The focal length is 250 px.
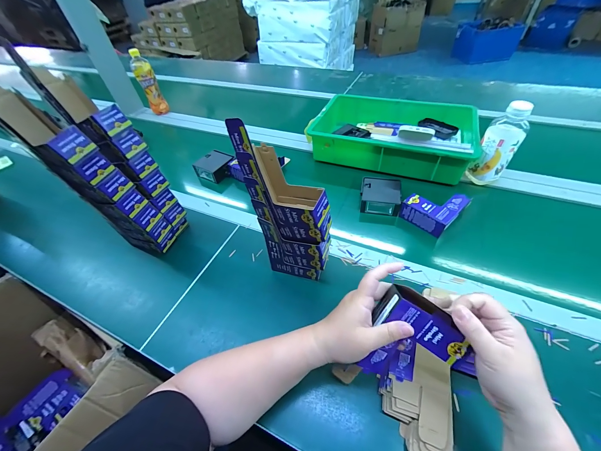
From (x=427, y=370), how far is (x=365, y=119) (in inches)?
29.17

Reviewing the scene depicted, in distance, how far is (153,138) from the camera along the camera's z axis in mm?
1082

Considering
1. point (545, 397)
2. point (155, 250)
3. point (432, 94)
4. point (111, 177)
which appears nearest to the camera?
point (545, 397)

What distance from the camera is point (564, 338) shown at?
38.0cm

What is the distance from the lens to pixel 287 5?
1645 millimetres

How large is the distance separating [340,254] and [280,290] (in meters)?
0.139

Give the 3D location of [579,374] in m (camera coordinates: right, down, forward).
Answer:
(0.390, 0.208, 0.352)

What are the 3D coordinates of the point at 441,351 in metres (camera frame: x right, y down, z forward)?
(0.163, 0.145, 0.291)

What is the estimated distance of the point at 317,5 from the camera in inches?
60.59

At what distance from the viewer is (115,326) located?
1.516 ft

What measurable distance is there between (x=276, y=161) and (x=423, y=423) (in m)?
0.383

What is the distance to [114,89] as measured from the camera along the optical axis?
97.5 cm

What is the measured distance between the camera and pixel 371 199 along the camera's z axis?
576 millimetres

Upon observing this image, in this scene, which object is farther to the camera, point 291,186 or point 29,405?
point 29,405

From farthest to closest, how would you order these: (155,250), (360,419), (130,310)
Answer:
(155,250) > (130,310) > (360,419)

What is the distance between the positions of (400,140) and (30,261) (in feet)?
2.970

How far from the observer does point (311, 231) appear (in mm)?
377

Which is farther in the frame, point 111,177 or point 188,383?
point 111,177

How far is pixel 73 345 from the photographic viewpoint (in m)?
0.583

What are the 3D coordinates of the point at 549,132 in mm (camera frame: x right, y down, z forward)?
(1093, -407, 1103)

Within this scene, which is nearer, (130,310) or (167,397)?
(167,397)

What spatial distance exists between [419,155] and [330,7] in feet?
5.022

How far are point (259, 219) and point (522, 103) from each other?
0.568 m
